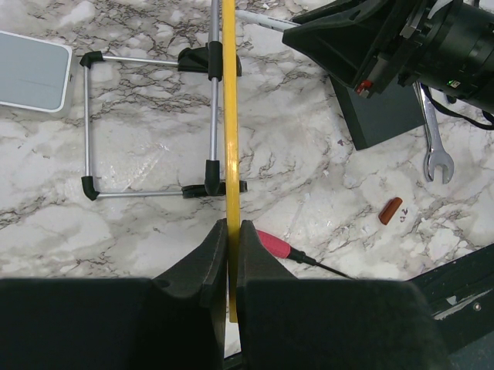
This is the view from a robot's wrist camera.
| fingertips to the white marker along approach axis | 21.4 cm. |
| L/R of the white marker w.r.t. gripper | Right. |
